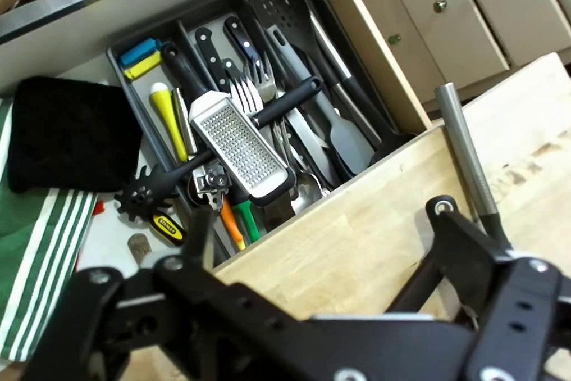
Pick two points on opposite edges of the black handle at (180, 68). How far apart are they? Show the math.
Actual size ≈ 8.8 cm
Edge pixels: (165, 44), (199, 97)
Size in the image = √((199 − 165)² + (97 − 44)²) = 63 px
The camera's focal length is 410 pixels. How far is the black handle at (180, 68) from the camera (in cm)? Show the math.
Distance from the camera = focal length × actual size ÷ size in the image = 410 × 8.8 ÷ 63 = 57.3 cm
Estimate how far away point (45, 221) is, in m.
0.520
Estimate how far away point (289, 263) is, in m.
0.432
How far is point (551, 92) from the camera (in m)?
0.525
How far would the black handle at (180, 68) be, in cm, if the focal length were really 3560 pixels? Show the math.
Distance from the camera = focal length × actual size ÷ size in the image = 3560 × 8.8 ÷ 63 = 497.3 cm
